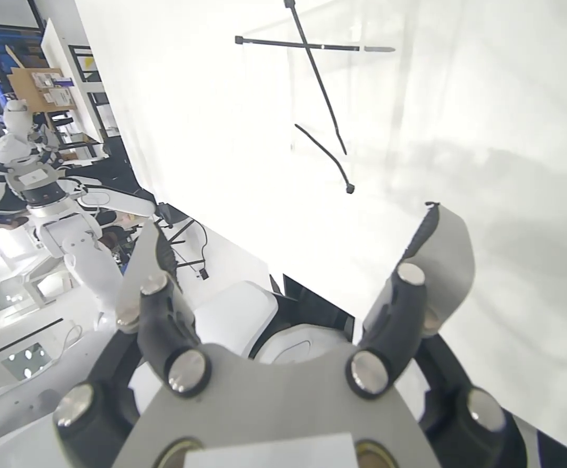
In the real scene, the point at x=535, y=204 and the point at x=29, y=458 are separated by 64.3 cm, point to point.
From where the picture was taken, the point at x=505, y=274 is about 13.7 cm away.
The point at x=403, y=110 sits 13.6 cm from the camera.
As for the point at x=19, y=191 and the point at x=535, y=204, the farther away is the point at x=19, y=191.
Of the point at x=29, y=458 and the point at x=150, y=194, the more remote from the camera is the point at x=150, y=194.
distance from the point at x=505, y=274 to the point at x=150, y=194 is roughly 227.4 cm
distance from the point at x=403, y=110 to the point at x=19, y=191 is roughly 66.9 cm
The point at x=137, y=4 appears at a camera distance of 30.2 cm.
